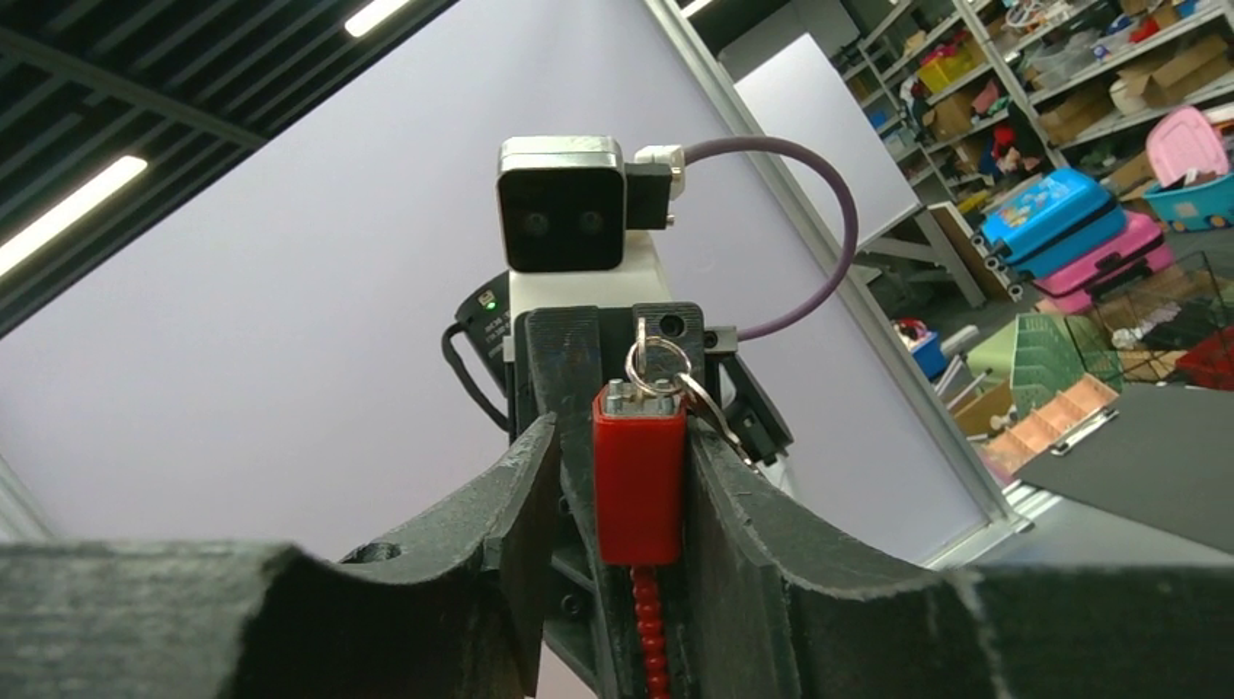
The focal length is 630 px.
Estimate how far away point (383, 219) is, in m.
0.77
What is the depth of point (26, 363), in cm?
79.1
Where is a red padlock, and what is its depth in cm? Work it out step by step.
Location: (636, 421)
Endpoints: (640, 396), (640, 565)
Size in pixels = 565 − 396 = 169 px
Real size ≈ 3.3 cm
Distance from the camera = focal length × real size / size in pixels = 630 × 3.3 / 169 = 12.3 cm
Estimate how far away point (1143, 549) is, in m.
0.63
